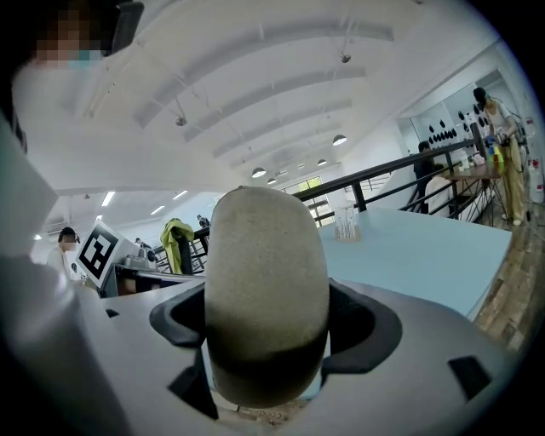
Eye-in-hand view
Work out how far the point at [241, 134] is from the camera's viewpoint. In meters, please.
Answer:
3.699 m
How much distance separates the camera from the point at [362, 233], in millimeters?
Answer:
496 mm
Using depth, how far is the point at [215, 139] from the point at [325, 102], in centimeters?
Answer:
365.3 cm
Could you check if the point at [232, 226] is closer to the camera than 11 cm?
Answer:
yes
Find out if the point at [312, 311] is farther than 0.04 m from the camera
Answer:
yes
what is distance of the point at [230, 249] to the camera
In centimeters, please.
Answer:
8.1 cm
